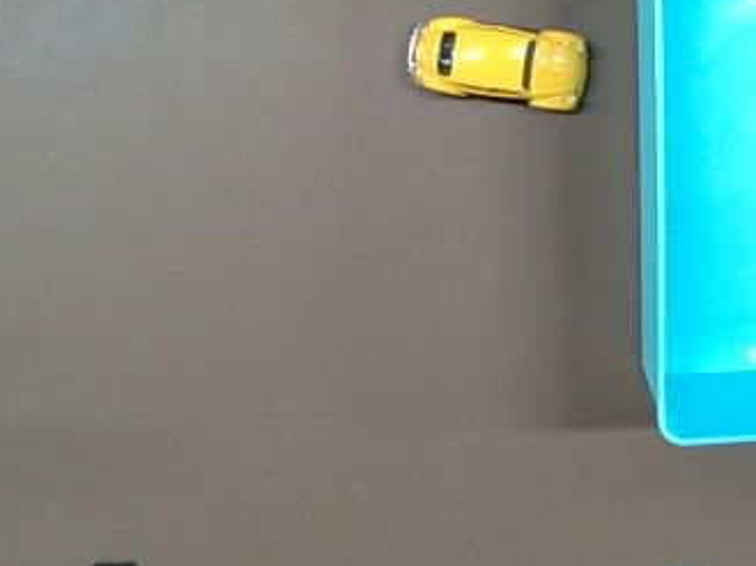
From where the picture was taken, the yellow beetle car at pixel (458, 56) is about 53.4 centimetres away.
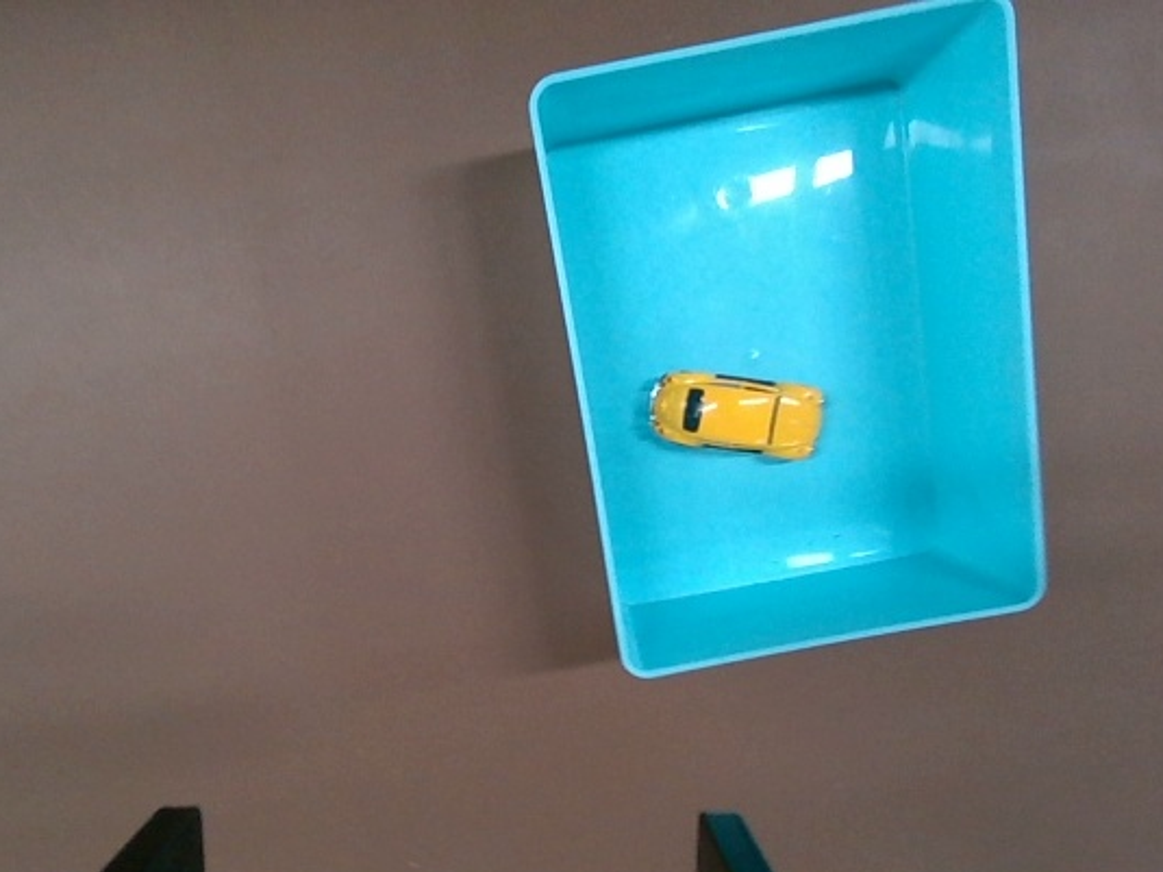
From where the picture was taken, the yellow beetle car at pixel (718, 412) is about 52.0 centimetres away.
